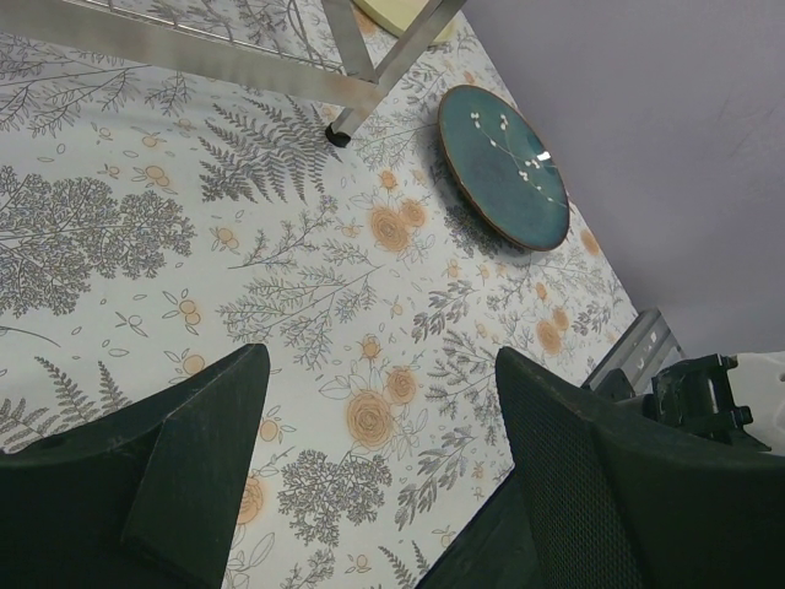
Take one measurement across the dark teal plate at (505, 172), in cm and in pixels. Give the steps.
True size ≈ 21.3 cm
Edge pixels: (449, 90), (557, 245)
Size in the image = √((557 − 449)² + (245 − 90)²) = 189 px
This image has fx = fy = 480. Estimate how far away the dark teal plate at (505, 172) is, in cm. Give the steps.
Depth = focal length × true size / size in the image = 480 × 21.3 / 189 = 54.1 cm
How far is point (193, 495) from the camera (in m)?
0.095
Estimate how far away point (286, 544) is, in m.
0.279
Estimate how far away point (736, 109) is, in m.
0.562
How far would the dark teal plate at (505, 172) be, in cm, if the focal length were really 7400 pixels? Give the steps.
Depth = focal length × true size / size in the image = 7400 × 21.3 / 189 = 834.0 cm
